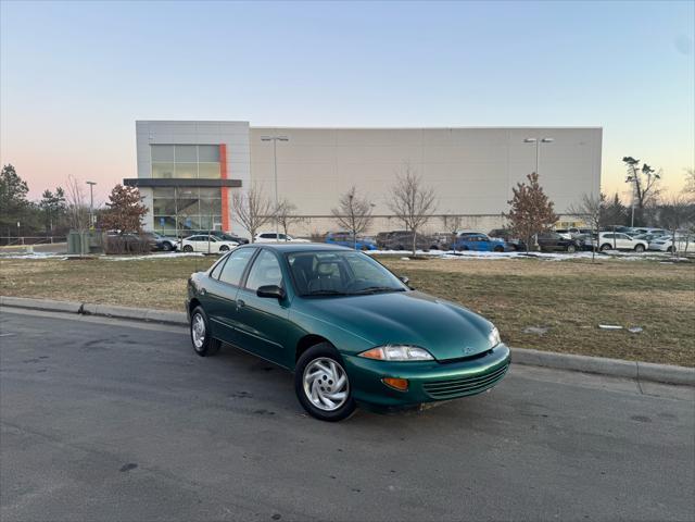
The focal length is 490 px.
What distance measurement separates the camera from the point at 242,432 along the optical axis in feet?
13.2

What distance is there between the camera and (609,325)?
7.70 meters

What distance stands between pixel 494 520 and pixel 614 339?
491 centimetres

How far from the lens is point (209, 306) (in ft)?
20.0

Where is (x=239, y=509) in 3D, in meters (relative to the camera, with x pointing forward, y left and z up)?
(2.91, 0.64, -1.48)

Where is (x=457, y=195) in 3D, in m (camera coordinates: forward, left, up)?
(59.41, -13.39, 7.98)

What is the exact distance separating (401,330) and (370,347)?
0.31 metres

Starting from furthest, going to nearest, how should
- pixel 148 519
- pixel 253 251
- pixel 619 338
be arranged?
pixel 619 338
pixel 253 251
pixel 148 519

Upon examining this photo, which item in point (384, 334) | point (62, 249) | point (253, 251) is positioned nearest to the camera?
point (384, 334)

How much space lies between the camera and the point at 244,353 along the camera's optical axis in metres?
6.46

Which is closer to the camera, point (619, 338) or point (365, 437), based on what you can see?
point (365, 437)

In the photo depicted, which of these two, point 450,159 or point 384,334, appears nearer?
point 384,334

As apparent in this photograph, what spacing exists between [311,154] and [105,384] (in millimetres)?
54611

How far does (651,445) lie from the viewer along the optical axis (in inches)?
153

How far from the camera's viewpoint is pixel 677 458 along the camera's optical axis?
3.66m

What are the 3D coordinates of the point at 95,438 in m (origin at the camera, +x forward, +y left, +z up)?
(3.89, 2.01, -1.41)

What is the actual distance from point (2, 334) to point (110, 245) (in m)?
23.4

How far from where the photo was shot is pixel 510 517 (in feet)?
9.41

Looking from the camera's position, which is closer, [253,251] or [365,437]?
[365,437]

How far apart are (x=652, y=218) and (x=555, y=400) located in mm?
77220

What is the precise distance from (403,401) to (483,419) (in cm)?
102

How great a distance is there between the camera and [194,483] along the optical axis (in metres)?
3.21

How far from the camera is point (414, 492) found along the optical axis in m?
3.12
